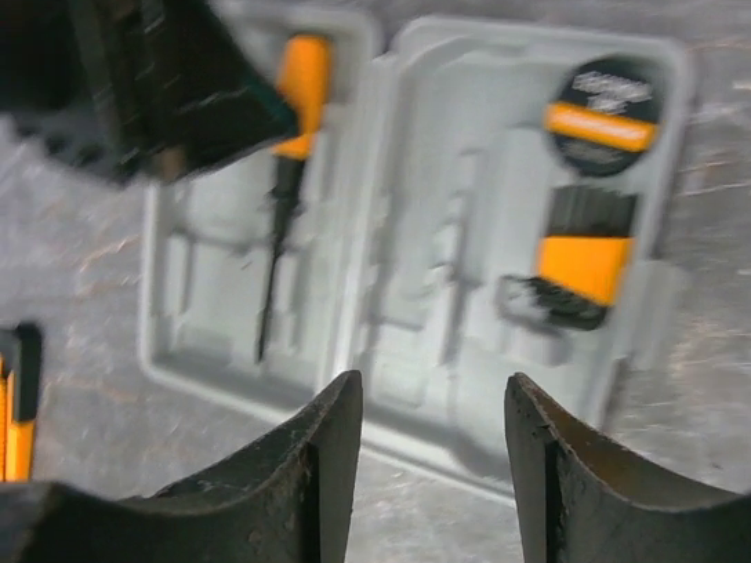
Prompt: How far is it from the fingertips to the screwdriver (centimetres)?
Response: 16.4 centimeters

